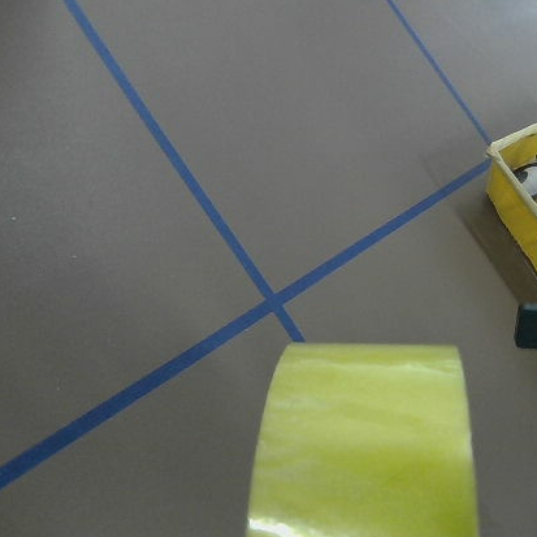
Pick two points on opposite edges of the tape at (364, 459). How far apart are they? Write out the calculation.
Real size ≈ 5.0 cm
Opposite edges: (256, 450), (471, 450)
Apparent size = 471 − 256 = 215 px
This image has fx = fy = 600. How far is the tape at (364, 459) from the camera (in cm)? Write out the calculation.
Depth = focal length × real size / apparent size = 600 × 5.0 / 215 = 14.0 cm
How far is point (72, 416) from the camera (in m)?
0.35
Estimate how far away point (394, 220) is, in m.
0.58
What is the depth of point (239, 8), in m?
0.58
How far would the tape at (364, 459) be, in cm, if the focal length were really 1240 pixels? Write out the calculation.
Depth = focal length × real size / apparent size = 1240 × 5.0 / 215 = 28.8 cm
